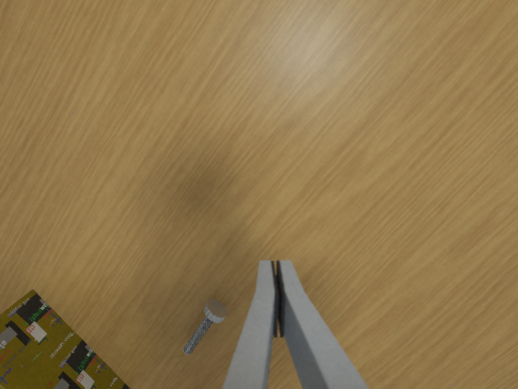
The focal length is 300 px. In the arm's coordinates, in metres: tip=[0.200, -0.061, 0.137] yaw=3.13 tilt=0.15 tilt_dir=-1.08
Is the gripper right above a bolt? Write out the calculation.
Bolt: pixel (213, 314)
Where the gripper would land: (271, 188)
Gap right in the picture ≈ -0.046 m
Gap up in the picture ≈ -0.100 m
Picture right, in the arm's axes = (cos(yaw), sin(yaw)) = (cos(3.13), sin(3.13)) = (-1.000, 0.012)
Picture up, in the arm's axes = (-sin(yaw), cos(yaw)) = (-0.012, -1.000)
Move = gap right · picture right + gap up · picture up = -0.046 · (-1.000, 0.012) + (-0.100) · (-0.012, -1.000) = (0.047, 0.099) m
Target = tip + move = (0.200, -0.061) + (0.047, 0.099) = (0.247, 0.038) m
Length of the move = √(0.047² + 0.099²) = 0.110 m
Lined up (within 0.02 m)? 0.110 ≥ 0.02, so no
